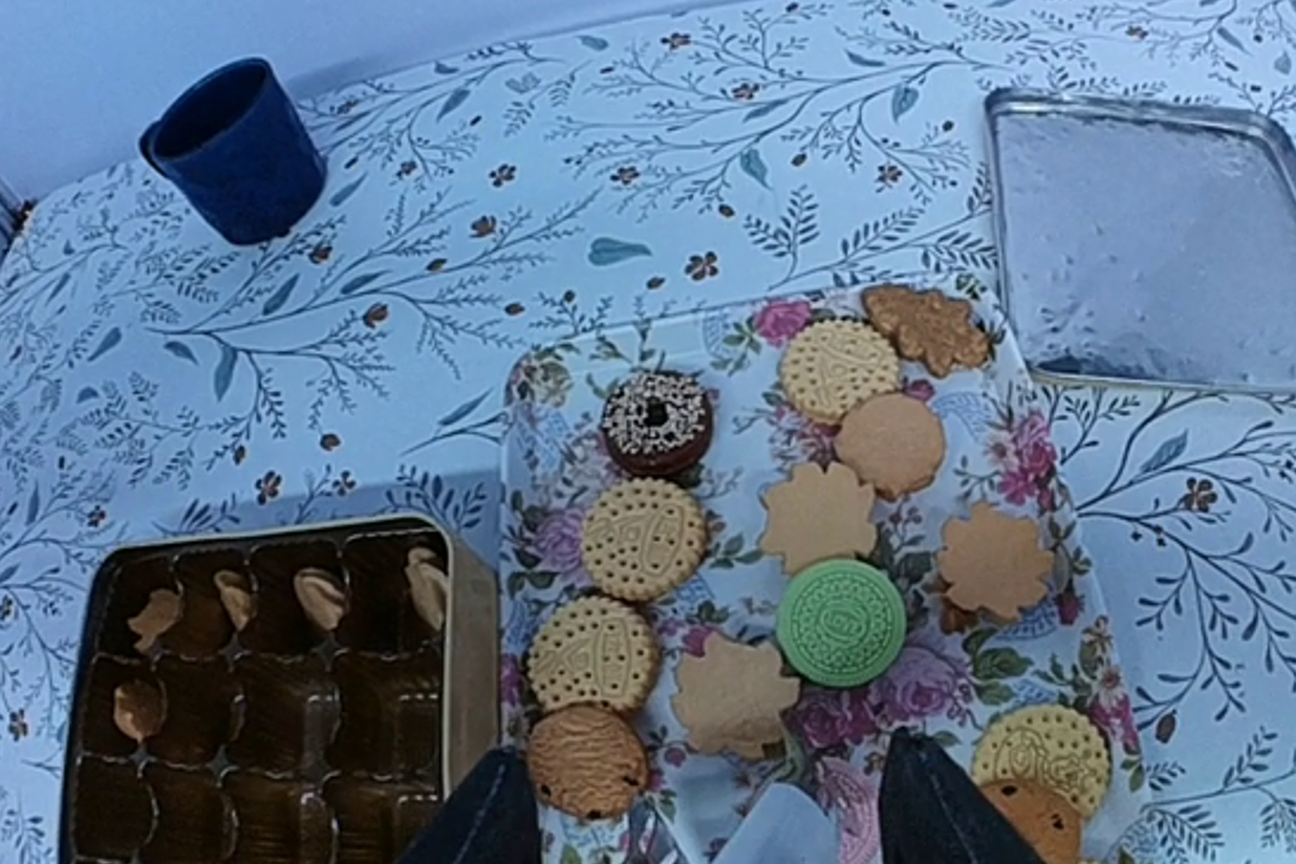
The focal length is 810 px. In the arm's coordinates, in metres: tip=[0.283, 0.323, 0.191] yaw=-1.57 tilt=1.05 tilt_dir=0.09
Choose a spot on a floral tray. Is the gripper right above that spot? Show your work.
Floral tray: at (558, 397)
Where the gripper would land: (799, 823)
Gap right in the image ≈ -0.092 m
Gap up in the image ≈ 0.177 m
Image right, in the arm's axes = (cos(yaw), sin(yaw)) = (cos(-1.57), sin(-1.57)) = (0.001, -1.000)
Image up, in the arm's axes = (-sin(yaw), cos(yaw)) = (1.000, 0.001)
Move = gap right * image right + gap up * image up = -0.092 * (0.001, -1.000) + 0.177 * (1.000, 0.001) = (0.177, 0.092) m
New position = tip + move = (0.283, 0.323) + (0.177, 0.092) = (0.460, 0.415) m
Length of the move = sqrt(0.177^2 + 0.092^2) = 0.199 m
Lined up (within 0.02 m)? 0.199 >= 0.02, so no
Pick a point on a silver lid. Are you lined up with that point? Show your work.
Silver lid: at (1171, 238)
Where the gripper would land: (799, 823)
Gap right in the image ≈ 0.202 m
Gap up in the image ≈ 0.232 m
Image right, in the arm's axes = (cos(yaw), sin(yaw)) = (cos(-1.57), sin(-1.57)) = (0.001, -1.000)
Image up, in the arm's axes = (-sin(yaw), cos(yaw)) = (1.000, 0.001)
Move = gap right * image right + gap up * image up = 0.202 * (0.001, -1.000) + 0.232 * (1.000, 0.001) = (0.232, -0.202) m
New position = tip + move = (0.283, 0.323) + (0.232, -0.202) = (0.515, 0.121) m
Length of the move = sqrt(0.232^2 + (-0.202)^2) = 0.308 m
Lined up (within 0.02 m)? 0.308 >= 0.02, so no
